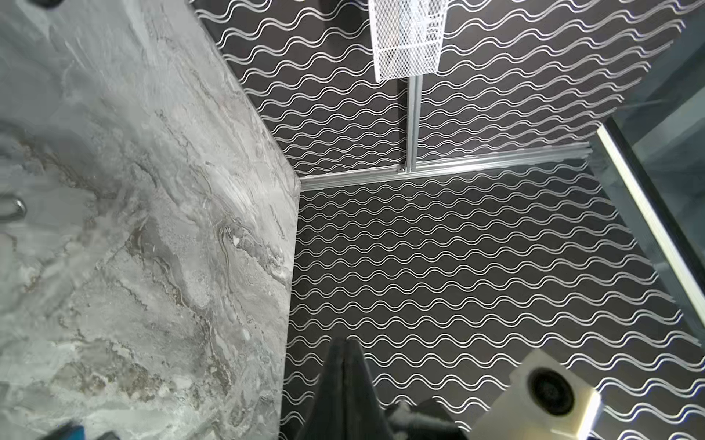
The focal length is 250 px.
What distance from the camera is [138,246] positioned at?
11.88 inches

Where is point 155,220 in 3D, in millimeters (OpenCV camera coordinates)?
(-252, 19, 326)

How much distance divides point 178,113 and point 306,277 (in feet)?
1.818

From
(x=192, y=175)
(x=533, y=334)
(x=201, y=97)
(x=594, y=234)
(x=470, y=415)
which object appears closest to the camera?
(x=192, y=175)

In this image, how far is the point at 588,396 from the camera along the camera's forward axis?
137 mm

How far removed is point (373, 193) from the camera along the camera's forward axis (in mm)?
876

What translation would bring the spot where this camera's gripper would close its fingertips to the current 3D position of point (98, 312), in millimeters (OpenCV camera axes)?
(-255, 53, 161)

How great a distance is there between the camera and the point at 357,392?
64 millimetres

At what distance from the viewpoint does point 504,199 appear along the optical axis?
760 millimetres

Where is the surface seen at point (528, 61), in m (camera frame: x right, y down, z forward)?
(0.411, -0.305, 0.554)

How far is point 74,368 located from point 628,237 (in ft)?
3.462

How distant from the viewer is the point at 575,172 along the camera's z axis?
742 mm

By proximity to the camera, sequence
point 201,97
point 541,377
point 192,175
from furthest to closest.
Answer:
point 201,97, point 192,175, point 541,377

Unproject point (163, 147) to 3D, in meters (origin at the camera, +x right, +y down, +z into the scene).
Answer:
(-0.257, -0.077, 0.346)

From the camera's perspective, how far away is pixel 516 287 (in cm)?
63.9

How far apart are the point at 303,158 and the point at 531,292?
2.426ft

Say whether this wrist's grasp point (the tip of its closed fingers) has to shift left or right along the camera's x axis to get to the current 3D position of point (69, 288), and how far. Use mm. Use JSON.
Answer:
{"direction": "left", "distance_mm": 262}

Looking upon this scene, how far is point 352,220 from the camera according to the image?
2.768 feet

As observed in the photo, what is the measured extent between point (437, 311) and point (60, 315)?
687 millimetres

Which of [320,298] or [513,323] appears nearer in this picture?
[513,323]

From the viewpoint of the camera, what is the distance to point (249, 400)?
0.488m

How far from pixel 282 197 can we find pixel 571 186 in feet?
2.795

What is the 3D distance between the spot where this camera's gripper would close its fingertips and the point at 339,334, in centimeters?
66.0

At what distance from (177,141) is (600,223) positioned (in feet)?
3.237

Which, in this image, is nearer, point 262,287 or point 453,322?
point 262,287

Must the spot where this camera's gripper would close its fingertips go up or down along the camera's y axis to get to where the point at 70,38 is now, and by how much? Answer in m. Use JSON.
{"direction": "up", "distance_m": 0.210}
